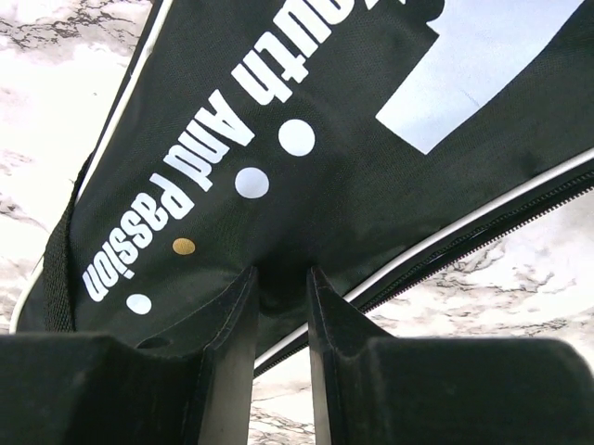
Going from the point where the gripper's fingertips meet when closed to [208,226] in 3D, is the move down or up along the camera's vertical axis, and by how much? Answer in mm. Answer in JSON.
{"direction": "up", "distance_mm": 19}

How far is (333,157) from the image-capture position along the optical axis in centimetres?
12.3

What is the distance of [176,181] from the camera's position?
13.4 cm

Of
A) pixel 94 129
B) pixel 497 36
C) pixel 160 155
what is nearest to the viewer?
pixel 497 36

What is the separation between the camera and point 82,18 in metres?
0.139

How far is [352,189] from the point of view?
0.128m

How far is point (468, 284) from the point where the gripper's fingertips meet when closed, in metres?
0.092

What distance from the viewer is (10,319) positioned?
8.54 inches

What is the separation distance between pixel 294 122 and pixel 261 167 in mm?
19

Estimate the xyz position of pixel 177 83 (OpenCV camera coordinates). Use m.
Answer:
(-0.043, -0.050, 0.127)

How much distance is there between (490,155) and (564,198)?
32 mm

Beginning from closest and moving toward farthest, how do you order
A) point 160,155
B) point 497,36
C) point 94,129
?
point 497,36
point 160,155
point 94,129

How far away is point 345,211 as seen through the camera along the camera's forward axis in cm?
13.1

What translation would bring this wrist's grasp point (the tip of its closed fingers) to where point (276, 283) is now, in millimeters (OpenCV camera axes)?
(-3, 4, 0)

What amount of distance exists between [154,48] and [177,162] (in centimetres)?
4.3

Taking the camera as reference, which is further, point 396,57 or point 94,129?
point 94,129

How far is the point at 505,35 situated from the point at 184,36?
103 millimetres

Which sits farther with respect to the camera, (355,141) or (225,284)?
(225,284)

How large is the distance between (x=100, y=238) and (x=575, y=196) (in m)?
0.184

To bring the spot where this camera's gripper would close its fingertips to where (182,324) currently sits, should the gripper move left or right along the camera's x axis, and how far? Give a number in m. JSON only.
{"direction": "left", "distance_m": 0.022}

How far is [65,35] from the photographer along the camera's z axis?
0.142 meters

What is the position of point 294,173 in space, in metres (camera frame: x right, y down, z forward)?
(-0.002, -0.018, 0.126)

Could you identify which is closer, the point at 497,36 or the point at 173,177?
the point at 497,36

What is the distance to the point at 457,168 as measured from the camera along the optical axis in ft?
0.402

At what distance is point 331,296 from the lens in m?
0.107

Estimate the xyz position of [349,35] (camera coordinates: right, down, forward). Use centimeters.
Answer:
(1.5, -5.8, 10.9)

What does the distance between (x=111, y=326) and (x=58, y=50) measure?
12.2 cm
